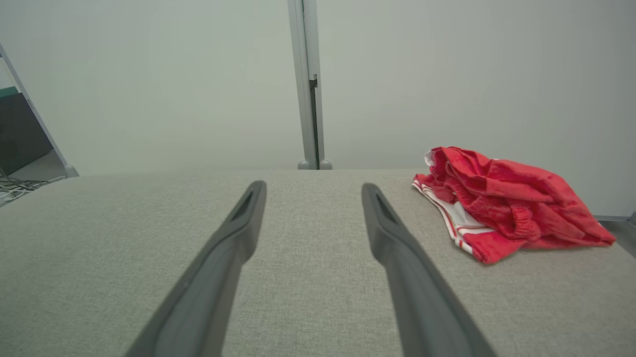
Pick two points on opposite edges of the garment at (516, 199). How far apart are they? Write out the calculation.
Physical span ≈ 10.6 cm
Edge pixels: (502, 257), (525, 165)
Span in the image = √((525 − 502)² + (257 − 165)²) = 95 px
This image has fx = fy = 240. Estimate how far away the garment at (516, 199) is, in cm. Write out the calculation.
Depth = focal length × physical span ÷ span in the image = 240 × 10.6 ÷ 95 = 26.8 cm
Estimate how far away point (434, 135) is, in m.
0.687
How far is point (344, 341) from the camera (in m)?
0.201
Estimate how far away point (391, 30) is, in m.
0.579
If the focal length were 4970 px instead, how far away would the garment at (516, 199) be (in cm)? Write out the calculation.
Depth = focal length × physical span ÷ span in the image = 4970 × 10.6 ÷ 95 = 554.5 cm
